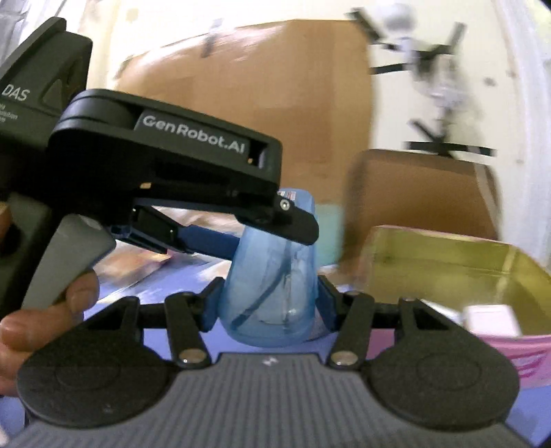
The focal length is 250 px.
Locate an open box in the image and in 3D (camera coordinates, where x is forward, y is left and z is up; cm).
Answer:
[447, 261], at (39.0, -33.5, -7.6)

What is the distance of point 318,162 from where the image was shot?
0.538 metres

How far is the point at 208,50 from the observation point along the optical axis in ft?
1.804

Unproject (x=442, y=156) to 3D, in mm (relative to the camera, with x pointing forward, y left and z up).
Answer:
(444, -372, 139)

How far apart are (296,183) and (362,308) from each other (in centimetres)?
49.6

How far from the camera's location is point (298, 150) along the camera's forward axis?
545 millimetres

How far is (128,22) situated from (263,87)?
0.650 m

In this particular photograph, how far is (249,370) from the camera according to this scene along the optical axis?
0.169 ft

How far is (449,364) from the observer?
0.044 m

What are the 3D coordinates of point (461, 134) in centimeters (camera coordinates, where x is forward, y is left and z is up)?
(42.2, -42.6, 19.1)

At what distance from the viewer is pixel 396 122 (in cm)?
46.9

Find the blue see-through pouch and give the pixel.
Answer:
(271, 275)

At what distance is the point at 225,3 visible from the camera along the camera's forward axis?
1.683 ft

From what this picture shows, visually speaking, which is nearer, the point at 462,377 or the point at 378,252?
the point at 462,377

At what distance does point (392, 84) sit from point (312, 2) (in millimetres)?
289

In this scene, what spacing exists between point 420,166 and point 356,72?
241 millimetres

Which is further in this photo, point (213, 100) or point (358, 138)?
point (213, 100)

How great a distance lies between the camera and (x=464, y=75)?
1.266ft

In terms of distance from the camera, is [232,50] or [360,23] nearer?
[360,23]
